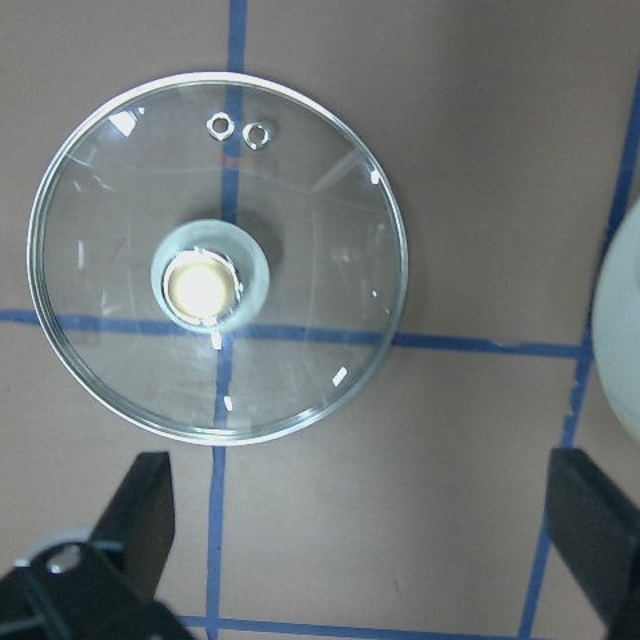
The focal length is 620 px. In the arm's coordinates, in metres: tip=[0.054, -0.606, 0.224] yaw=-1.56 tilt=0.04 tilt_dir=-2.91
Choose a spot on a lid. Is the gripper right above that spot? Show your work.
Lid: at (310, 287)
Spot straight below the gripper: (336, 285)
Offset right in the image ≈ -0.016 m
Offset up in the image ≈ 0.000 m
Image right, in the arm's axes = (cos(yaw), sin(yaw)) = (cos(-1.56), sin(-1.56)) = (0.011, -1.000)
Image up, in the arm's axes = (-sin(yaw), cos(yaw)) = (1.000, 0.011)
Move = offset right × image right + offset up × image up = -0.016 × (0.011, -1.000) + 0.000 × (1.000, 0.011) = (0.000, 0.016) m
New position = tip + move = (0.054, -0.606) + (0.000, 0.016) = (0.054, -0.590) m
Length of the move = √(0.000² + 0.016²) = 0.016 m
Lined up (within 0.02 m)? 0.016 < 0.02, so yes
